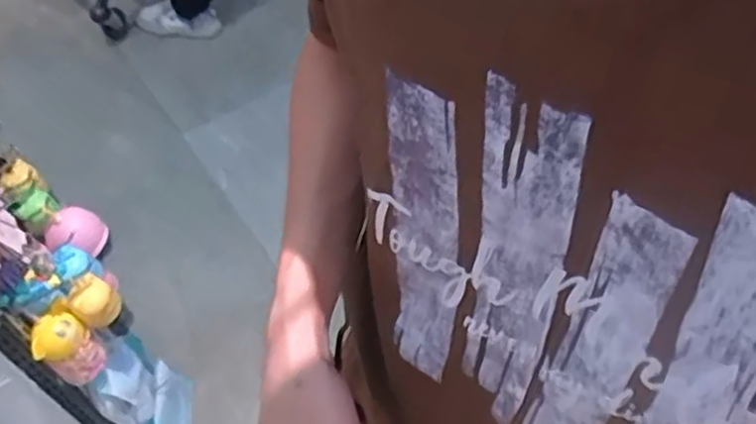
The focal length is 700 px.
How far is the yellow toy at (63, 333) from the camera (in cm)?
84.0
